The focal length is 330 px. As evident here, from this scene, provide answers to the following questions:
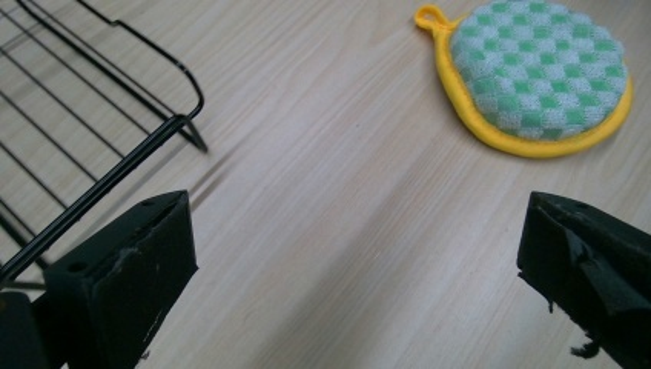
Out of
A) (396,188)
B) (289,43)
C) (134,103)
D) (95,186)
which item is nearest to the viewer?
(95,186)

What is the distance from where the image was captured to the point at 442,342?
6.85 inches

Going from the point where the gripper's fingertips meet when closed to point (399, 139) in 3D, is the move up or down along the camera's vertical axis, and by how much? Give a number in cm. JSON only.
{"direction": "up", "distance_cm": 3.7}

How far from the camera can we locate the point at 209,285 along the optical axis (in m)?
0.18

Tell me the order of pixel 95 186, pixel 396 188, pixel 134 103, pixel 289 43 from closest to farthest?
pixel 95 186, pixel 396 188, pixel 134 103, pixel 289 43

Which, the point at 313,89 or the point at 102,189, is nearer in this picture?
the point at 102,189

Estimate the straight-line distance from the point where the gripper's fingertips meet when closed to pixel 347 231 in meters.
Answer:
0.09

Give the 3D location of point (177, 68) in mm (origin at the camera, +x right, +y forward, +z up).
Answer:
(-107, 239, 84)

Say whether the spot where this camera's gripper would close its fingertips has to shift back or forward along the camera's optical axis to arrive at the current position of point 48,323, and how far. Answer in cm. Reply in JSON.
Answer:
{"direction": "back", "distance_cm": 5.8}

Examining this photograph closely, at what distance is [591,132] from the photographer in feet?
0.66

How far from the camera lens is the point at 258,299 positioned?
0.596 ft

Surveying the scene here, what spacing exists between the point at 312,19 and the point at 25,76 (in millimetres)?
211

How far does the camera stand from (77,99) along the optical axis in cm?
22.8

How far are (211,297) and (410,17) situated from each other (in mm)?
244

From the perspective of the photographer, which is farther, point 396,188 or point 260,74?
point 260,74

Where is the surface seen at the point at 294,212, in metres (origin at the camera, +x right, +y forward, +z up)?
(-0.019, 0.200, -0.017)

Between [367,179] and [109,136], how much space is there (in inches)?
6.71

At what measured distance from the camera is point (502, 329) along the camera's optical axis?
17.7 centimetres

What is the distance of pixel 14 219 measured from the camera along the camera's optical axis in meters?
0.20

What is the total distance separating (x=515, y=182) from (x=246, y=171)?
169 mm

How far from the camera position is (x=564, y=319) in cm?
17.9

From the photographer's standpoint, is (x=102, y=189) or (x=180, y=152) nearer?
(x=102, y=189)

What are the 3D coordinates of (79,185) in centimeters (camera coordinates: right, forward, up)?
(-15.2, 20.4, 0.0)

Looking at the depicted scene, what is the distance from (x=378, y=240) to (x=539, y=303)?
9.4 cm

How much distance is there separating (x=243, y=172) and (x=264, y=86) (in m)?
0.07

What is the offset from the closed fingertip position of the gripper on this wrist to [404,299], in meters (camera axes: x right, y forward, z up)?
(0.034, 0.069, -0.055)

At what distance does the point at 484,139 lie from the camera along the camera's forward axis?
211 millimetres
